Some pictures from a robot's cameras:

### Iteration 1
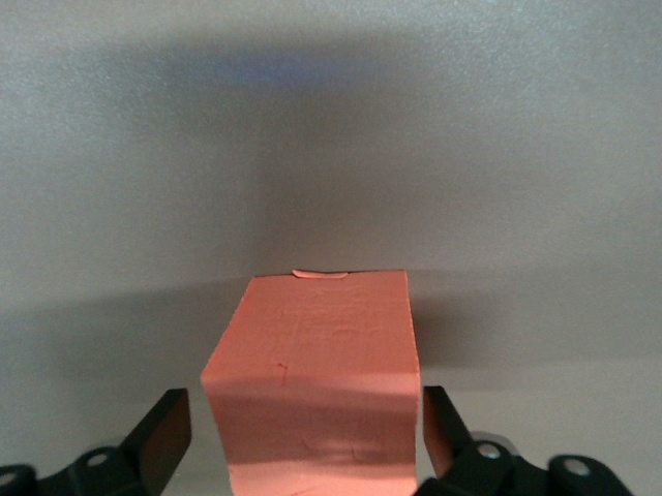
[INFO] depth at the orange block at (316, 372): 0.114m.
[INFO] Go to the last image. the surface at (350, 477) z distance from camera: 0.126m.

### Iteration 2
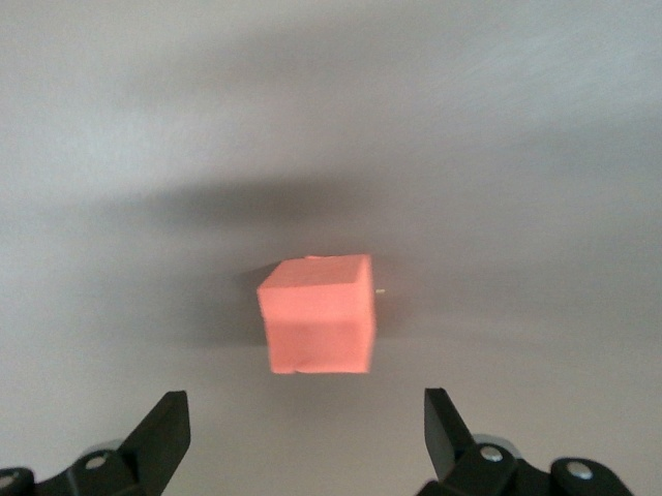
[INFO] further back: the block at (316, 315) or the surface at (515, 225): The surface at (515, 225).
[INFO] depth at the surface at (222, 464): 0.352m.
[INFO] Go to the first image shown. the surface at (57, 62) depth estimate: 0.134m.
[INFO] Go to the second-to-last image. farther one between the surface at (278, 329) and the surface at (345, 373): The surface at (278, 329).
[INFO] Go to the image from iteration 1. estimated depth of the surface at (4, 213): 0.160m.
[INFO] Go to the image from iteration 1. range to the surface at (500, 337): 0.165m.
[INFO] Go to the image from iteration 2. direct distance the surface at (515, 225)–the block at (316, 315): 0.145m.
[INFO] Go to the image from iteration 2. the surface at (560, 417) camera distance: 0.294m.
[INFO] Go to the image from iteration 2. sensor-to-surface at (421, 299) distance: 0.287m.
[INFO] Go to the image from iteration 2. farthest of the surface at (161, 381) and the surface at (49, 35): The surface at (161, 381).
